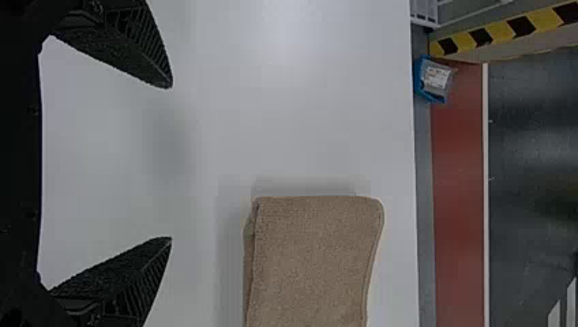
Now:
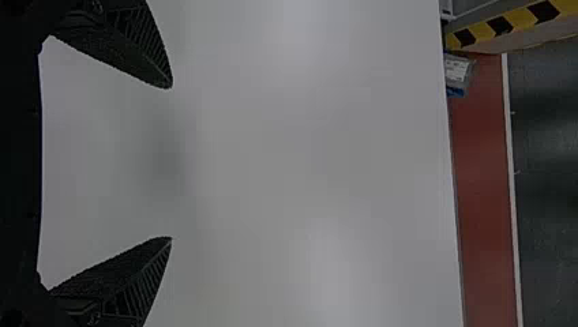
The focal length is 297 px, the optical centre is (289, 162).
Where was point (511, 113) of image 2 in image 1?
[489, 122]
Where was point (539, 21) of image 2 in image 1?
[517, 35]
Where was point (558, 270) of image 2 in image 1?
[524, 273]
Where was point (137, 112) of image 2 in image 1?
[99, 113]
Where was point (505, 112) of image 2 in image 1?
[483, 120]
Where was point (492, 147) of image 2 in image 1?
[469, 154]
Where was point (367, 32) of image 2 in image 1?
[336, 42]
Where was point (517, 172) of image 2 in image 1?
[491, 178]
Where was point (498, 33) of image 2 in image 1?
[479, 44]
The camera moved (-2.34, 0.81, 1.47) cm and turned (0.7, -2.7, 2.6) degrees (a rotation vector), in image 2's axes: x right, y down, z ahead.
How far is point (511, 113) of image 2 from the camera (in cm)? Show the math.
Match in image 1: (489, 122)
Lens distortion: small
With the camera's turn undone = (489, 122) rotated by (-0.7, 2.7, -2.6) degrees = (508, 115)
Shift in x = 508 − 511 = -3 px, too small to triangulate
Depth by eye ≈ 253.5 cm
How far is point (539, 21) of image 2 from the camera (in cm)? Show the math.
Match in image 1: (517, 35)
Lens distortion: small
With the camera's turn undone = (517, 35) rotated by (-0.7, 2.7, -2.6) degrees = (533, 24)
Shift in x = 533 − 539 = -6 px, too small to triangulate
Depth by eye ≈ 154.2 cm
